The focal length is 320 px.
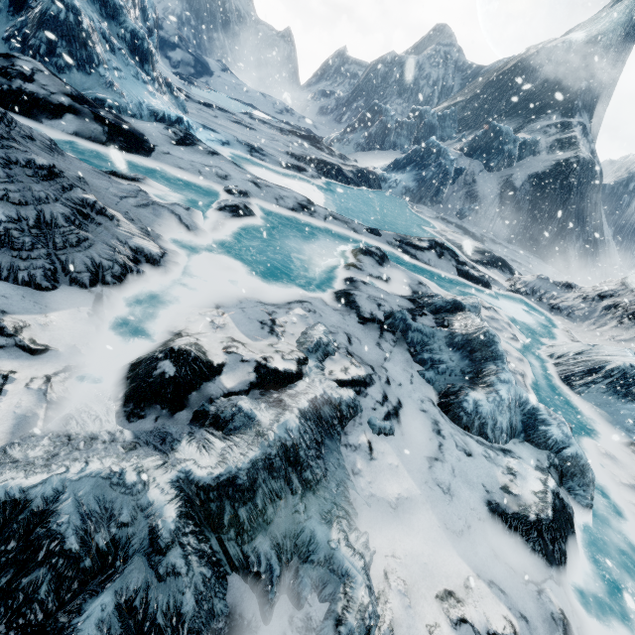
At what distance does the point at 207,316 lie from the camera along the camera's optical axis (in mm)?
5277

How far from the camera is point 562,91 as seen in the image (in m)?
43.2

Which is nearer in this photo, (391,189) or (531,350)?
(531,350)

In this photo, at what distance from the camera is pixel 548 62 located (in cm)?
4547

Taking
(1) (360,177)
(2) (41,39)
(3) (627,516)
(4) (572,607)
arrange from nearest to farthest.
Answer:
(4) (572,607), (3) (627,516), (2) (41,39), (1) (360,177)

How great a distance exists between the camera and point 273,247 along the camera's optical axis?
9.54 meters

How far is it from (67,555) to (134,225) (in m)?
5.78

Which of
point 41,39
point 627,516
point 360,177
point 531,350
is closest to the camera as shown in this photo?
point 627,516

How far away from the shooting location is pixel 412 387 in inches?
233

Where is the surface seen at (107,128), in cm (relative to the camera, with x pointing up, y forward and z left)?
(613, 1029, 680)

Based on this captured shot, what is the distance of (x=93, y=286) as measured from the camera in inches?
190

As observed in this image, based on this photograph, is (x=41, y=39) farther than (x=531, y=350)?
Yes

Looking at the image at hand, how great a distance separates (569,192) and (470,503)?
40.8 meters

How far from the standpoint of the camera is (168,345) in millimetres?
4309

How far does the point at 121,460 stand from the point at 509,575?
447cm

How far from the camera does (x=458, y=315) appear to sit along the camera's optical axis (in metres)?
7.79

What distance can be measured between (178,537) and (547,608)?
409cm

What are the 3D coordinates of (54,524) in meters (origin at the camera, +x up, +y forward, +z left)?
(-1.46, 2.25, 1.86)

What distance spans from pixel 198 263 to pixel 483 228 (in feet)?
108

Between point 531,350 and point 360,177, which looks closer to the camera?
point 531,350

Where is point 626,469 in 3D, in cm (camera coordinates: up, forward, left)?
(-319, 665, -647)

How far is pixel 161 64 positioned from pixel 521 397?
38869 millimetres

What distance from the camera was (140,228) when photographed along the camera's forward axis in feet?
21.1
